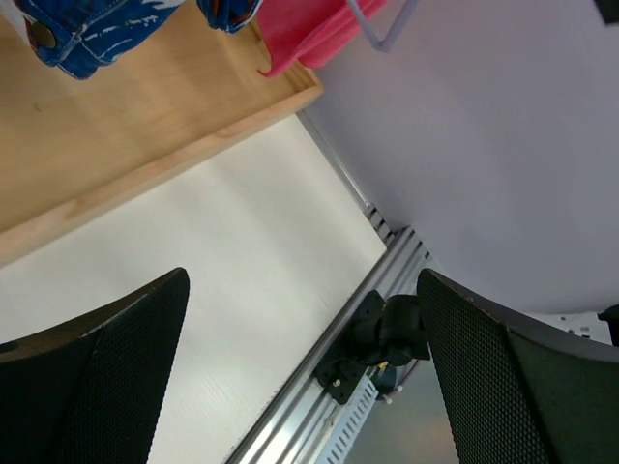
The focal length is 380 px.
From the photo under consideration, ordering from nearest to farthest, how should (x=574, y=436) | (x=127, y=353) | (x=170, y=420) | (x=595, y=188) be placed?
(x=574, y=436) → (x=127, y=353) → (x=170, y=420) → (x=595, y=188)

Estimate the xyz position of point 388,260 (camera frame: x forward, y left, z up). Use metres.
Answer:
(0.728, -0.149, -0.051)

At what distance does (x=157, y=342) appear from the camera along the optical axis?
0.389ft

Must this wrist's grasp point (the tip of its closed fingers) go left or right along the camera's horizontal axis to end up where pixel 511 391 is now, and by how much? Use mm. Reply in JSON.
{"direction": "right", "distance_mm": 48}

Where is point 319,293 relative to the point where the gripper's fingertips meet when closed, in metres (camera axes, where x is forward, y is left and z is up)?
(0.447, -0.018, -0.075)

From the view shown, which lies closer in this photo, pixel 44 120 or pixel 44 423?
pixel 44 423

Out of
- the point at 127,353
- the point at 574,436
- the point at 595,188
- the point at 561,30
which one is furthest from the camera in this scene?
the point at 595,188

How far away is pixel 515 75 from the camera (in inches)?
22.64

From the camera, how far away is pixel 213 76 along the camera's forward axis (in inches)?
23.48

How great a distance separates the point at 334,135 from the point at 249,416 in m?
0.55

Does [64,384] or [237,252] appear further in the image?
[237,252]

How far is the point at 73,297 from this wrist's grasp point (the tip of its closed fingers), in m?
0.34

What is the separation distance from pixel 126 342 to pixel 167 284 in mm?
32

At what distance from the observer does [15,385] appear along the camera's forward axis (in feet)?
0.20

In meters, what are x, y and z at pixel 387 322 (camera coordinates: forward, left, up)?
(0.508, -0.103, -0.118)

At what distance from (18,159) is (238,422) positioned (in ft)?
1.24

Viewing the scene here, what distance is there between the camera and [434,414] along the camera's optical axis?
0.67 m

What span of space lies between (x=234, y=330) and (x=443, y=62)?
1.743 feet

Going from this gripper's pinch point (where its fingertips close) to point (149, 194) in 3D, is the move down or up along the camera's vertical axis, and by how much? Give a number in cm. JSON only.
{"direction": "up", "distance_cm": 6.7}

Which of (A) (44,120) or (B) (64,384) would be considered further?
(A) (44,120)

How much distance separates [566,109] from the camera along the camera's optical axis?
0.56m

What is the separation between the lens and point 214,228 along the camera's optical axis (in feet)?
1.69

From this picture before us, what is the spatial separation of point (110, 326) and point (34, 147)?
0.41 metres

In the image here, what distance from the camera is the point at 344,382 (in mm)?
554

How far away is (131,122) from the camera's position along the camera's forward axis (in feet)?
1.58

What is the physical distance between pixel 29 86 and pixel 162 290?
1.436ft

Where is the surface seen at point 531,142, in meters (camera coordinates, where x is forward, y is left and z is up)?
(0.610, -0.358, 0.148)
